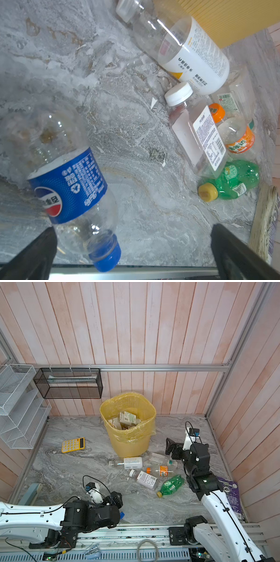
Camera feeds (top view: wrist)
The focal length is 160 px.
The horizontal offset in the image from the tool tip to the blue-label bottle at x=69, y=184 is 2.0 inches left.
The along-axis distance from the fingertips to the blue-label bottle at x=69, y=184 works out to 1.3 inches.
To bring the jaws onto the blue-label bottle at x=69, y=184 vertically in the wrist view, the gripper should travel 0.3 inches up.
